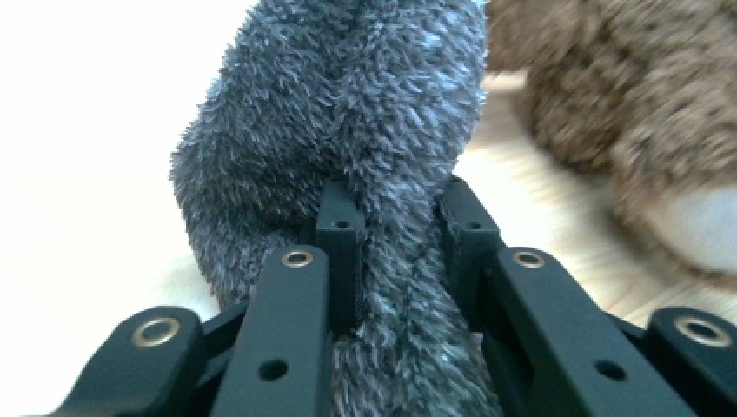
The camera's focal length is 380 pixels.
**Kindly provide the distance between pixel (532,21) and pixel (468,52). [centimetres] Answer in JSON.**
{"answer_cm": 14.7}

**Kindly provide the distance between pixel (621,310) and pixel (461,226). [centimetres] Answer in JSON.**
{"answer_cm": 15.0}

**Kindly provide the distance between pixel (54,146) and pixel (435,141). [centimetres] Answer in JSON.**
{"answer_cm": 20.1}

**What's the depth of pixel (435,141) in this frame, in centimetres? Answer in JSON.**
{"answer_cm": 9.0}

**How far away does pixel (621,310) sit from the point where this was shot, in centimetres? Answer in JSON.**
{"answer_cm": 18.2}

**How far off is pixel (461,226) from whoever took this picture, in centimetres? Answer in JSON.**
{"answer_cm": 8.2}

